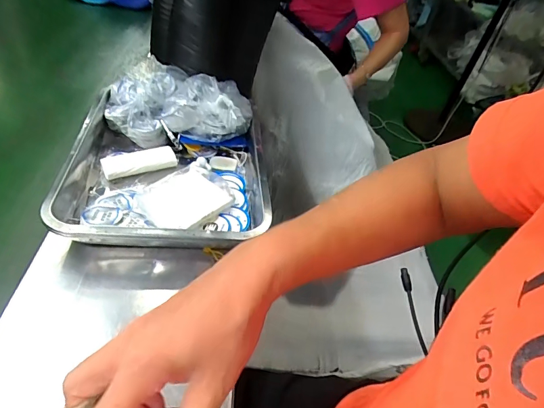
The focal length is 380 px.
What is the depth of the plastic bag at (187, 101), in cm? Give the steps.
Edge pixels: (107, 88), (246, 132)
True span ≈ 23.7 cm
Apparent span = √((246 - 107)² + (132 - 88)²) = 146 px
Distance = focal length · true span / apparent span = 380 · 23.7 / 146 = 61.7 cm
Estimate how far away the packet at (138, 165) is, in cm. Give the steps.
Edge pixels: (102, 169), (175, 154)
True span ≈ 11.1 cm
Apparent span = √((175 - 102)² + (169 - 154)²) = 75 px
Distance = focal length · true span / apparent span = 380 · 11.1 / 75 = 56.2 cm
